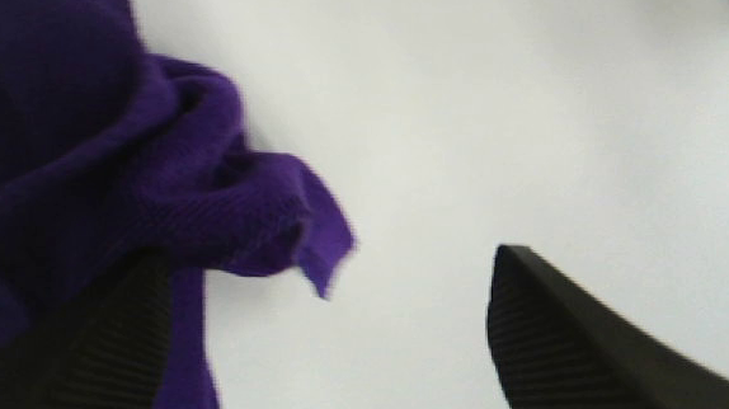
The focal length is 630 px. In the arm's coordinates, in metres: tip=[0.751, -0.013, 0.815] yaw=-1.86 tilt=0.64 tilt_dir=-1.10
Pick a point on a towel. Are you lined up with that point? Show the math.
Towel: at (64, 118)
Where the gripper would land if lowered vertically: (191, 241)
Gap right in the picture ≈ -0.043 m
Gap up in the picture ≈ 0.034 m
Picture right, in the arm's axes = (cos(yaw), sin(yaw)) = (cos(-1.86), sin(-1.86)) = (-0.285, -0.958)
Picture up, in the arm's axes = (-sin(yaw), cos(yaw)) = (0.958, -0.285)
Move = gap right × picture right + gap up × picture up = -0.043 × (-0.285, -0.958) + 0.034 × (0.958, -0.285) = (0.045, 0.032) m
Target = tip + move = (0.751, -0.013) + (0.045, 0.032) = (0.796, 0.019) m
Length of the move = √(0.045² + 0.032²) = 0.055 m
Lined up (within 0.02 m)? 0.055 ≥ 0.02, so no
